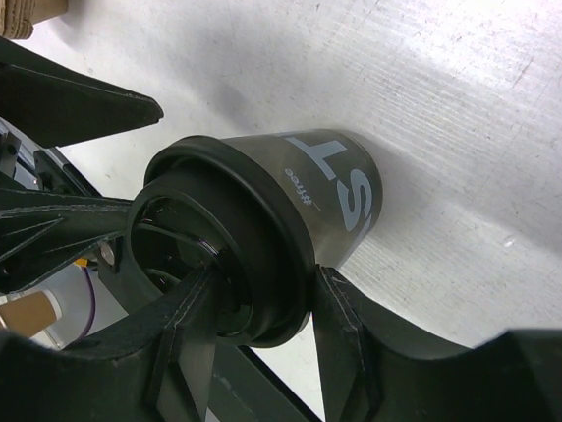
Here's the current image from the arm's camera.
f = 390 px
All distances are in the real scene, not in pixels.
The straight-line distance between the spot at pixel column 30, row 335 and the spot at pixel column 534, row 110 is 82.3 cm.
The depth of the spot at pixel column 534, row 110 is 15.2 cm.
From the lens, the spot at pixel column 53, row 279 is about 69.2 cm away.
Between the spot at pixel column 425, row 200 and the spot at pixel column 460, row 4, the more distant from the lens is the spot at pixel column 425, row 200.
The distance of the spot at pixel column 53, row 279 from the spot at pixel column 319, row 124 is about 67.0 cm.
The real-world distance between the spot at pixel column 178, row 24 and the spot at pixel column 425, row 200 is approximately 20.0 cm.
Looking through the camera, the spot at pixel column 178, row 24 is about 26.2 cm away.
